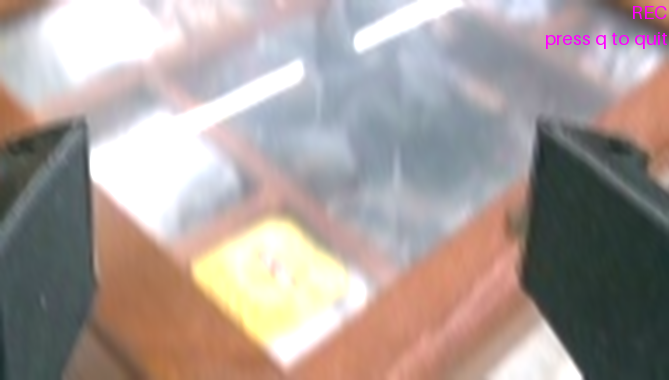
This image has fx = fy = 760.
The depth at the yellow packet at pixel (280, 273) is 19 centimetres.
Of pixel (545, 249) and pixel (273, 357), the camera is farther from pixel (273, 357).
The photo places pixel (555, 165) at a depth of 10 centimetres.
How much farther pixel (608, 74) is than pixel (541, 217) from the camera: 18 centimetres.
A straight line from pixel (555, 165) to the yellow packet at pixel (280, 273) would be 10 centimetres long.
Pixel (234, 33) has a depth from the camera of 26 centimetres.
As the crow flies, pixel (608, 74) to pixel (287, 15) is 12 centimetres.
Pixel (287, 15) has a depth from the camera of 27 centimetres.
